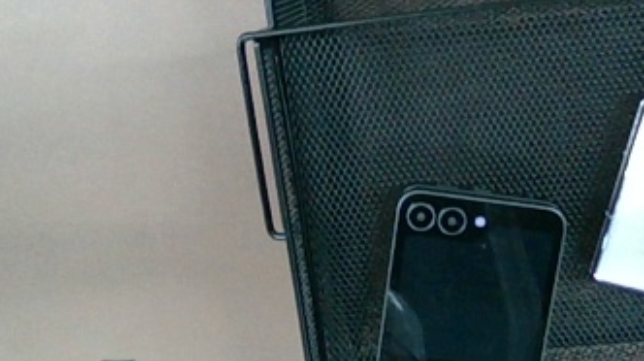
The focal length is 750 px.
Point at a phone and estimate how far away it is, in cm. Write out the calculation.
Pixel: (474, 255)
Edges: (389, 276), (552, 295)
Size in the image = sqrt((552 - 389)**2 + (295 - 276)**2) = 164 px
Physical size ~ 7.0 cm
Distance from the camera = focal length * physical size / size in the image = 750 * 7.0 / 164 = 32.0 cm
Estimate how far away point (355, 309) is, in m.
0.346
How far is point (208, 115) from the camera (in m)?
0.451
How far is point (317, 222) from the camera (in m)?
0.334
